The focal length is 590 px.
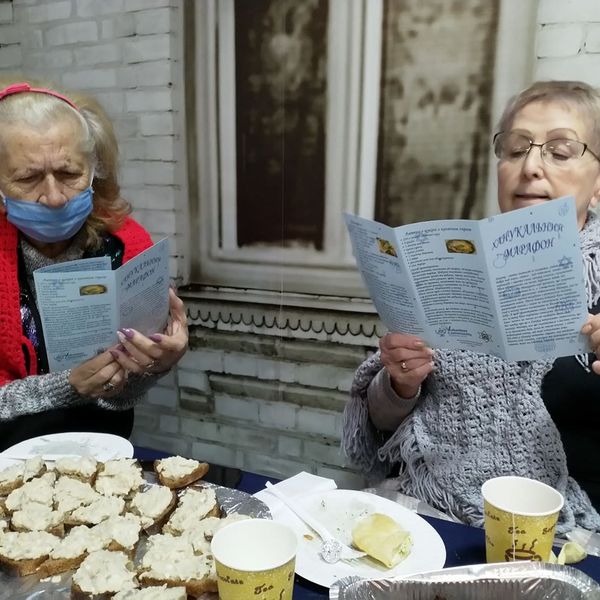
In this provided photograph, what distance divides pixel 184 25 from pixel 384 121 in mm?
776

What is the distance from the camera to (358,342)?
77.9 inches

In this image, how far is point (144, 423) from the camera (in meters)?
2.40

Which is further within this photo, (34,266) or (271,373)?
(271,373)

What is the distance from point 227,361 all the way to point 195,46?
3.64 feet

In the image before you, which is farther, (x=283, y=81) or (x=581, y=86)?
(x=283, y=81)

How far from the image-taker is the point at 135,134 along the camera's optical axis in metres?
2.13

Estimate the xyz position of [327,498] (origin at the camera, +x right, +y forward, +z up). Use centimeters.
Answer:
(5, 108, -36)

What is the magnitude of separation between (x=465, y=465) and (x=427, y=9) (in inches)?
50.1

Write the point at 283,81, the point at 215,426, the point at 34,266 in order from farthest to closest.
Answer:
the point at 215,426, the point at 283,81, the point at 34,266

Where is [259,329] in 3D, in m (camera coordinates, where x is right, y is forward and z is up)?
(-0.15, 2.11, -0.11)

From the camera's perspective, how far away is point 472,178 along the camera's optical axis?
175 cm

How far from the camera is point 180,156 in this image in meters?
2.09

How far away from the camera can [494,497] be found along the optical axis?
0.87 metres

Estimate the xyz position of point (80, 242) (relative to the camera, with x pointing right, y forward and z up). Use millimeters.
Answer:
(-626, 1682, 164)

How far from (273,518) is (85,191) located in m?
1.02

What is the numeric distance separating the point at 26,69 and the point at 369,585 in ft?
7.45

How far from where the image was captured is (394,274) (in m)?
1.06

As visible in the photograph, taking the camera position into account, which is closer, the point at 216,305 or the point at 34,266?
the point at 34,266

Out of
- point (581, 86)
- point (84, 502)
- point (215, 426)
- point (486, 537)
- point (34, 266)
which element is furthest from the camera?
point (215, 426)

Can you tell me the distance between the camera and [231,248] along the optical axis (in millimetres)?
2105

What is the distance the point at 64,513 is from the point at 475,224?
2.79ft

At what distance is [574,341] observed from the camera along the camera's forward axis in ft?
3.27
